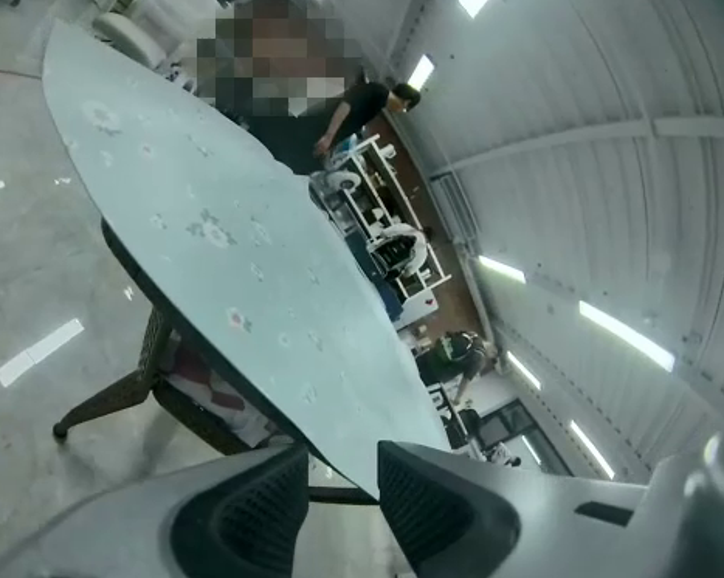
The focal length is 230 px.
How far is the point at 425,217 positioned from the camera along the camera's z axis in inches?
191.95

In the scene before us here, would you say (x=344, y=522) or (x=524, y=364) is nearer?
(x=344, y=522)

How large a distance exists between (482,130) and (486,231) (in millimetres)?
1941

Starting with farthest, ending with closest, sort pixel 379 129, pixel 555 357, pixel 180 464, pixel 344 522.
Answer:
1. pixel 379 129
2. pixel 555 357
3. pixel 344 522
4. pixel 180 464

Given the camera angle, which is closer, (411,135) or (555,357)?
(555,357)

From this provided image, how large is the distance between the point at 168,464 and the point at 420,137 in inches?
213.42

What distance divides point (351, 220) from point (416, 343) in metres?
3.179

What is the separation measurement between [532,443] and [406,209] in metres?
6.012

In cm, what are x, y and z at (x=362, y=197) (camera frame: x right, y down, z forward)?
(1.3, -168.2, 425.6)

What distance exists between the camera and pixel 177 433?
49.8 cm

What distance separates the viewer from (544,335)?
3.656 metres

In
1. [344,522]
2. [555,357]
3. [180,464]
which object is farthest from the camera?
[555,357]

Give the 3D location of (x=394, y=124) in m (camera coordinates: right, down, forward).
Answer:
(0.668, -3.242, 4.258)

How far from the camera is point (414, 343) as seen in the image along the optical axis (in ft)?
17.663

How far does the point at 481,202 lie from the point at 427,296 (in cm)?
209.1

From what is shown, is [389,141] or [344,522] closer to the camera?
[344,522]

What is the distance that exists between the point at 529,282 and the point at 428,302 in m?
2.081

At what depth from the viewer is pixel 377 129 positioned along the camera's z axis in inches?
170.34

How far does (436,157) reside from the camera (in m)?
4.229

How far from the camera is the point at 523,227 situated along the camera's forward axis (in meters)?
3.064

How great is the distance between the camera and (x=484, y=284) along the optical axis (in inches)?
208.28

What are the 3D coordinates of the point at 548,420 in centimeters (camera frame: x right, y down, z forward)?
(455.2, 292.9, 426.9)

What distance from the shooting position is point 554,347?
3.465 m
